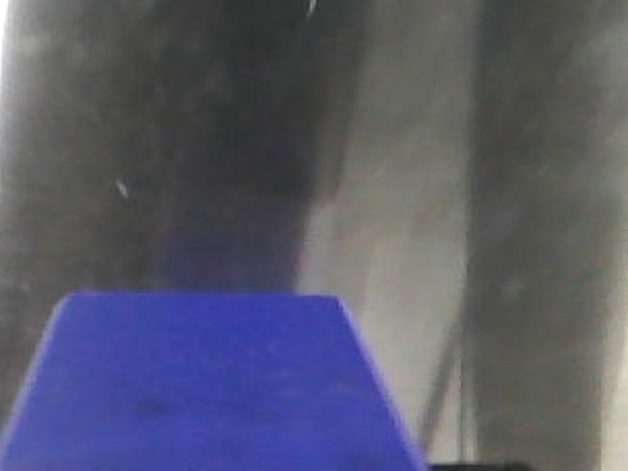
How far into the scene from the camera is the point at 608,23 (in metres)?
0.217

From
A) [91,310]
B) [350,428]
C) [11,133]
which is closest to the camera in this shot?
[350,428]

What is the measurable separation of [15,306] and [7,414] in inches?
0.94

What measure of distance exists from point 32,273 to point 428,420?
9.0 cm

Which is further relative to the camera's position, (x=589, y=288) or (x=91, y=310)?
(x=589, y=288)

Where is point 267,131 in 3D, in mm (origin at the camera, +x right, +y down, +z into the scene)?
(-10, -22, 216)

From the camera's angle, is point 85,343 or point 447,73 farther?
point 447,73

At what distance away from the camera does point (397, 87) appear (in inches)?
8.51

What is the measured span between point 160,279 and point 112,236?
1.4cm

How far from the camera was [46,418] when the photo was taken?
9.8 centimetres

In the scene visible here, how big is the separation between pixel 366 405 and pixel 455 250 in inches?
4.68

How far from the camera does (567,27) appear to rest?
217mm

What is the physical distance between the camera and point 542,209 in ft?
0.717

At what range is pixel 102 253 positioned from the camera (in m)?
0.216

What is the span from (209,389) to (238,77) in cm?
12.0

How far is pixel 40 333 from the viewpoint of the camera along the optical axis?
0.217 meters

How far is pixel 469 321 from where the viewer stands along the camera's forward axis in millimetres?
219

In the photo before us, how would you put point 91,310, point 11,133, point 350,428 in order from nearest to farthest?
point 350,428, point 91,310, point 11,133

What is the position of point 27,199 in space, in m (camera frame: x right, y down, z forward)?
(-0.061, -0.008, 0.215)

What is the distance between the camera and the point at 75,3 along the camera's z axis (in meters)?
0.214

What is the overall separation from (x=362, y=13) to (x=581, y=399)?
3.65 inches

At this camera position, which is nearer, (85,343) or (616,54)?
(85,343)

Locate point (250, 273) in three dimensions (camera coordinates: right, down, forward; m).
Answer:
(-0.013, 0.008, 0.216)
